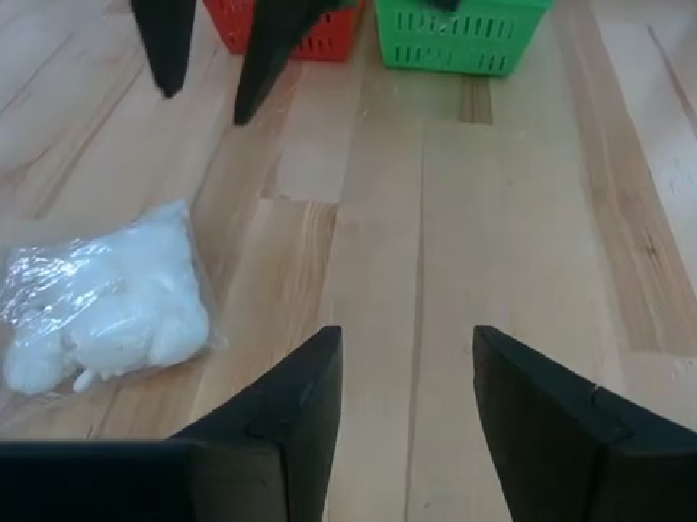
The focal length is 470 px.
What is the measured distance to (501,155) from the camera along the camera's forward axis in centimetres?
27.8

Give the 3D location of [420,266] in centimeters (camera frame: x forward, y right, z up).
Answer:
(23.1, 3.6, -0.3)

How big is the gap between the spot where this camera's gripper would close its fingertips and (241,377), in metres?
0.113

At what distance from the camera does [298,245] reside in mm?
240

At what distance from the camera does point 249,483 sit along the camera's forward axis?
4.4 centimetres

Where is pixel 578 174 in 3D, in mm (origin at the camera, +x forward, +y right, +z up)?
(267, 134, 50)

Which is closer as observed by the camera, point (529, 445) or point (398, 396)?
point (529, 445)

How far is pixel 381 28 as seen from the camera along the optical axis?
305 mm

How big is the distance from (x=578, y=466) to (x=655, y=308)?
0.189 meters

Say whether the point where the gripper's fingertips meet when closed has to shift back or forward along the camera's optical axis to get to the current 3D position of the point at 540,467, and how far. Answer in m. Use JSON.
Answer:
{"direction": "back", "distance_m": 0.037}

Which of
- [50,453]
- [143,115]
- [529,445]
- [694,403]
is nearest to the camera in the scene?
[50,453]

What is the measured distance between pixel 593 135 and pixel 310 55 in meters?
0.199

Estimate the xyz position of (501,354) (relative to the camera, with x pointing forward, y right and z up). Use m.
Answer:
(0.087, 0.029, -0.018)

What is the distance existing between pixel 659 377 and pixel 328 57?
283 millimetres

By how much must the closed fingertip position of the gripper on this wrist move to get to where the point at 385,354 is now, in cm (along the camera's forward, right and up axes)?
(9.5, 0.1, -2.1)

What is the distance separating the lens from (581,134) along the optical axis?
0.944 ft

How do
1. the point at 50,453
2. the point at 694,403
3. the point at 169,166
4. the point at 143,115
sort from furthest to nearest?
the point at 143,115 > the point at 169,166 > the point at 694,403 > the point at 50,453

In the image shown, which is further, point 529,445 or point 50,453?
point 529,445

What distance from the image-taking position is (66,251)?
219mm

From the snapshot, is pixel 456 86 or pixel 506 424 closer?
pixel 506 424

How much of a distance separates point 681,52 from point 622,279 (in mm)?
236

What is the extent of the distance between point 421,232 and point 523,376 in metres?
0.170

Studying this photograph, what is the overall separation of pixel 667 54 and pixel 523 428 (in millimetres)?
384

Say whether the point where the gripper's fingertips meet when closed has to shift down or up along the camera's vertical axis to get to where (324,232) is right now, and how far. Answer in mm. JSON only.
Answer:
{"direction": "up", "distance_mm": 35}

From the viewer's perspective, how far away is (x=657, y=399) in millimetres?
187

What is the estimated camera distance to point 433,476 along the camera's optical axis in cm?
17.3

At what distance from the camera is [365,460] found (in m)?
0.178
